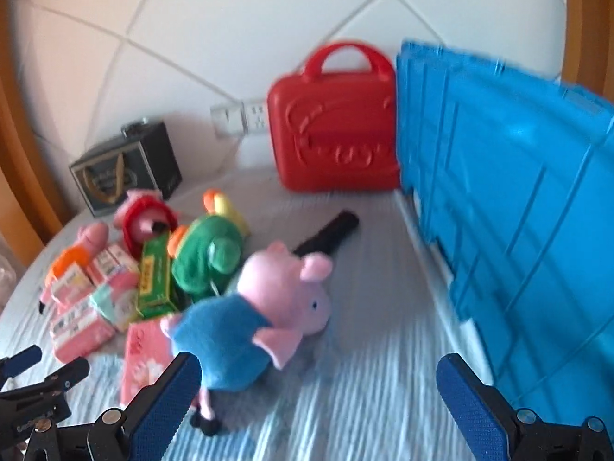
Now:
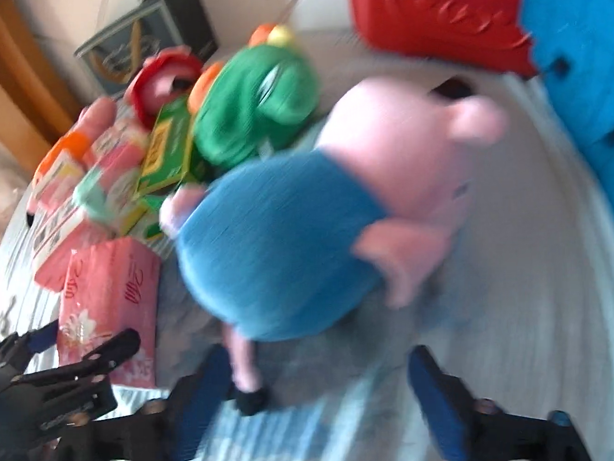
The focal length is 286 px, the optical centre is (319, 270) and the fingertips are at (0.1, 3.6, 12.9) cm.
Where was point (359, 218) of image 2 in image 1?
[254, 327]
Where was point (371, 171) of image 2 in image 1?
[257, 304]
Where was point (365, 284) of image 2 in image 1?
[265, 360]
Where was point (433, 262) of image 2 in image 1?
[295, 347]
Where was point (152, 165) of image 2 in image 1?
[145, 289]
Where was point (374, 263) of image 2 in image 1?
[264, 349]
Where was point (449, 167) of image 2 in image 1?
[301, 295]
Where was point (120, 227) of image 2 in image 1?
[121, 326]
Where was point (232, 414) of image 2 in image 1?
[200, 437]
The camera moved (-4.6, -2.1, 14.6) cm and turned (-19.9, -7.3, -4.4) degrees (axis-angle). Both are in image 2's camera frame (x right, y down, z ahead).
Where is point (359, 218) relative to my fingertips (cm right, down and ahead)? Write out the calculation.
In image 1: (254, 327)
Lens distortion: too large to triangulate
Estimated depth ≈ 11.6 cm
Right of the camera = (x − centre x) × depth / focal length = (359 − 319) × 11.6 / 286 = 1.6 cm
Down from the camera = (y − centre y) × depth / focal length = (218 − 270) × 11.6 / 286 = -2.1 cm
Offset = (right, down, depth) − fingertips = (1.6, -2.1, 11.6) − (0.1, 3.6, 12.9) = (1.5, -5.7, -1.3) cm
Between the fingers? no
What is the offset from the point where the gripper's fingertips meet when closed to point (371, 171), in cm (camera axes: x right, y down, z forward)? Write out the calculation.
In image 1: (257, 304)
Lens distortion: small
With the camera's turn undone = (257, 304) rotated by (19.9, 7.3, 4.4) degrees = (295, 200)
Shift in x = 295 − 371 = -76 px
Pixels from centre = 295 − 319 = -24 px
Depth = (focal length × move right − pixels from centre × move ahead) / shift = (286 × (-4.6) − (-24) × 14.6) / (-76) = (-1315.6 − (-350.4)) / (-76) = -965.2 / (-76) = 12.7 cm
Right of the camera ≈ 2.5 cm
Down from the camera ≈ -4.7 cm
Offset = (right, down, depth) − fingertips = (2.5, -4.7, 12.7) − (0.1, 3.6, 12.9) = (2.4, -8.3, -0.2) cm
Between the fingers? no
